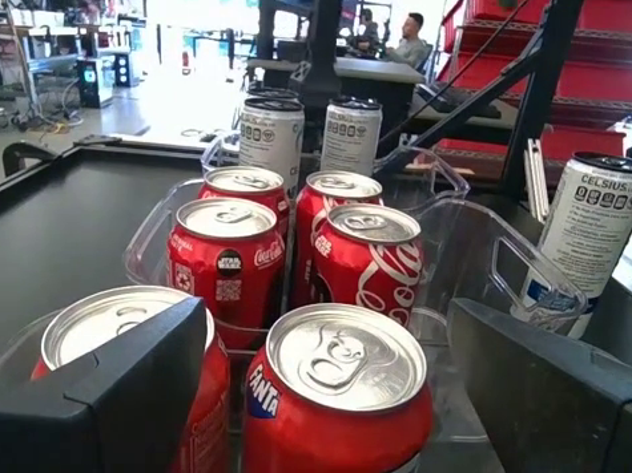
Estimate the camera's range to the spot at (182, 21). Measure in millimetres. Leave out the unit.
4026
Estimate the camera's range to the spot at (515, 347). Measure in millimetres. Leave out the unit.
83
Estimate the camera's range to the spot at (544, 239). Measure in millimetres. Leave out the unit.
373
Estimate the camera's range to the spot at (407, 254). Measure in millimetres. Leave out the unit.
236
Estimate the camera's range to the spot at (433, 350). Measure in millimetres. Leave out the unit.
345
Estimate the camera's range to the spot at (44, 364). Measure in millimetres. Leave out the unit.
131
